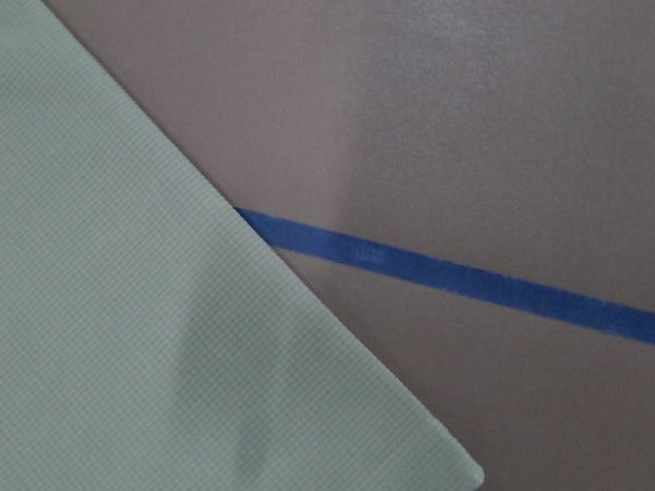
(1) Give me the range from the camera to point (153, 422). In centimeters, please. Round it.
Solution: Around 18 cm.
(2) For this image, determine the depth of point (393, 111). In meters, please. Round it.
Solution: Around 0.19 m.
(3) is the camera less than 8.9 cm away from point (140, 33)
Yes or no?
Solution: No.
